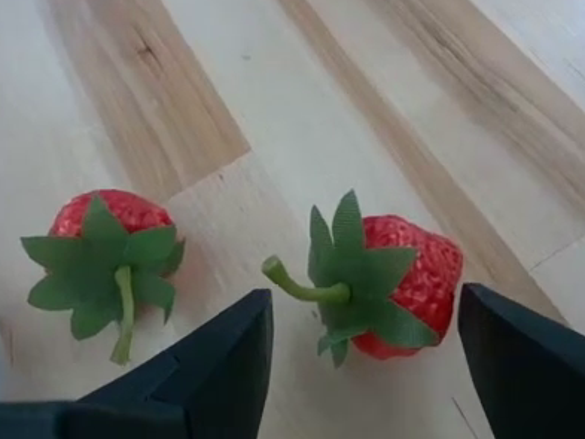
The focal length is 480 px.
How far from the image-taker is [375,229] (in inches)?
4.21

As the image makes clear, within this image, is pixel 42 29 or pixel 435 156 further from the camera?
pixel 42 29

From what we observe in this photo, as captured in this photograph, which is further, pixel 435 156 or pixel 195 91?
pixel 195 91

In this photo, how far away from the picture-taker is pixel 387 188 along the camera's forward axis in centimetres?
13.6

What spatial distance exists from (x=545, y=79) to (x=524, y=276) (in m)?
0.062

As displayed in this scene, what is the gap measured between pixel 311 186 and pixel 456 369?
63 millimetres

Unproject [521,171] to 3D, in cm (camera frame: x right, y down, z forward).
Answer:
(6.3, -1.3, 13.0)

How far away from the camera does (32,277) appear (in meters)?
0.147

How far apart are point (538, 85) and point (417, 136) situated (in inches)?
1.54

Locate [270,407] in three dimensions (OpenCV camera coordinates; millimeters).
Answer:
(-5, 47, 119)

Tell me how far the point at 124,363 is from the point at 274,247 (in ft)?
0.165

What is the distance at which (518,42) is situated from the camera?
0.478 ft

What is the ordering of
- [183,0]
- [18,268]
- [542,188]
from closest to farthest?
1. [542,188]
2. [18,268]
3. [183,0]

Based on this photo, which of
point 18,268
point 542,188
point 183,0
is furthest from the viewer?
point 183,0

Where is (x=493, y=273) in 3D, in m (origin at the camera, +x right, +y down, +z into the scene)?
(0.052, 0.014, 0.121)

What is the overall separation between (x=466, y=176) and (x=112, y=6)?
14.6cm

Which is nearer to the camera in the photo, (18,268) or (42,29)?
(18,268)

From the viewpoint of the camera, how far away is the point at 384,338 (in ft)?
0.321

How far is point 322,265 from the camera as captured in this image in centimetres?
10.5

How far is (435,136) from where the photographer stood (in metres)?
0.139

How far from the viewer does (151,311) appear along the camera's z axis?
0.135 metres

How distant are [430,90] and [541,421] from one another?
0.337 ft

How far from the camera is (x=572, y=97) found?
135mm
